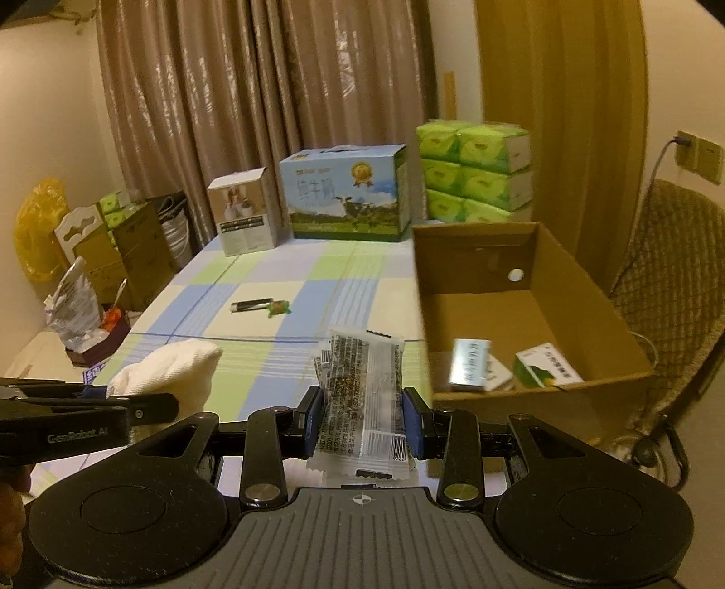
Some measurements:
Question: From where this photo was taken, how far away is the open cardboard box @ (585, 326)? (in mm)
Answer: I'd say 359mm.

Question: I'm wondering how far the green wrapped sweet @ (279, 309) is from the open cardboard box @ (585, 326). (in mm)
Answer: 492mm

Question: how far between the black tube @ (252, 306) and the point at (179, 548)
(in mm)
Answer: 613mm or so.

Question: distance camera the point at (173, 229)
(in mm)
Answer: I'd estimate 1516mm.

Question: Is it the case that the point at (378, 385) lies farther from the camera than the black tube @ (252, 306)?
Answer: No.

